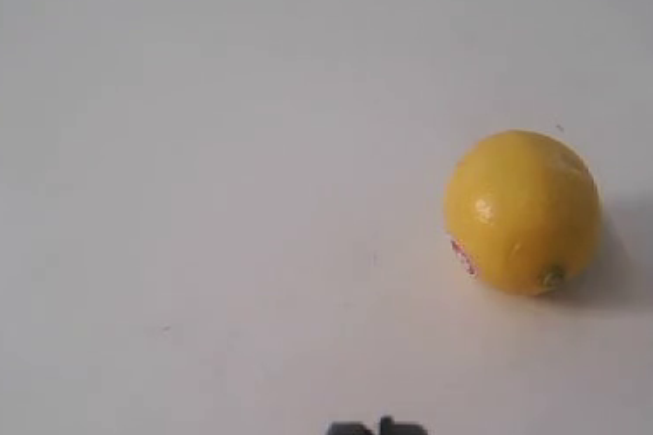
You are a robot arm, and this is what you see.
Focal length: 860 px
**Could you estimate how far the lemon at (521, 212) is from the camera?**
28.9 cm

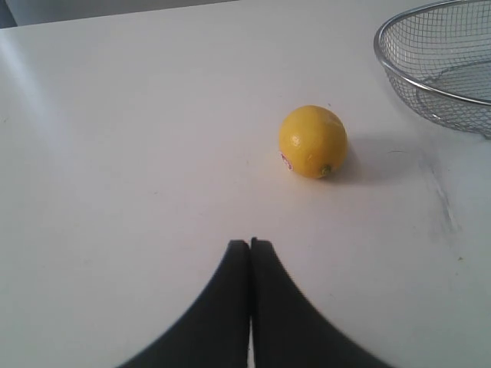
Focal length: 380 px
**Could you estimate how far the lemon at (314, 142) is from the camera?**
28.7 cm

